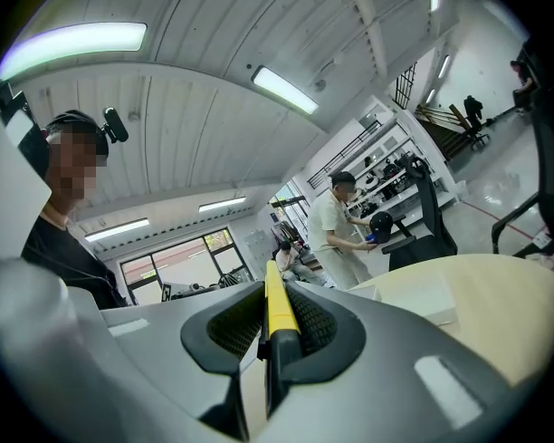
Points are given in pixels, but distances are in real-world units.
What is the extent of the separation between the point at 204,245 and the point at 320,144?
4744 millimetres

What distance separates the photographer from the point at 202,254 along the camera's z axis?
4188mm

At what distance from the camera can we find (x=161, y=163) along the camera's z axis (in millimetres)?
1562

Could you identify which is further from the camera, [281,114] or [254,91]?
[281,114]

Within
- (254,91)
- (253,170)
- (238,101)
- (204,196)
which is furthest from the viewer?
(253,170)

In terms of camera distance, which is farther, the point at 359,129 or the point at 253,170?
the point at 359,129

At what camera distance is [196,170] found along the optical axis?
2.158m

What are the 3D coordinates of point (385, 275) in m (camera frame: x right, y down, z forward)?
(0.522, 0.265, 0.541)

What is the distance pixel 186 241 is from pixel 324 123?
5.231m

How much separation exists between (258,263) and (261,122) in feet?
12.635

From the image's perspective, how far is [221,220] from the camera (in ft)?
15.490

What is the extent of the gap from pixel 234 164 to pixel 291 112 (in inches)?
57.95

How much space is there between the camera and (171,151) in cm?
151.2

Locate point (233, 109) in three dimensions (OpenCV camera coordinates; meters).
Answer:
(-0.589, -1.512, 1.481)

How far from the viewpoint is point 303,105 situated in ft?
5.100

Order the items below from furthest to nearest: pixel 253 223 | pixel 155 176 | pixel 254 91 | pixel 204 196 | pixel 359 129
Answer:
pixel 359 129, pixel 253 223, pixel 204 196, pixel 155 176, pixel 254 91

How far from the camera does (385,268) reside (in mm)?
1700

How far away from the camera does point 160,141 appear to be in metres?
1.279

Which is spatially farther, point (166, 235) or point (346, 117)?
point (166, 235)

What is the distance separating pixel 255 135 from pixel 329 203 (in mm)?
1908

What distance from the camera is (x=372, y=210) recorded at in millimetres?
2531

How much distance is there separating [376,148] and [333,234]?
29.573 ft

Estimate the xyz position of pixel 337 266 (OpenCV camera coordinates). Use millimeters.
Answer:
(598, 452, 1271)
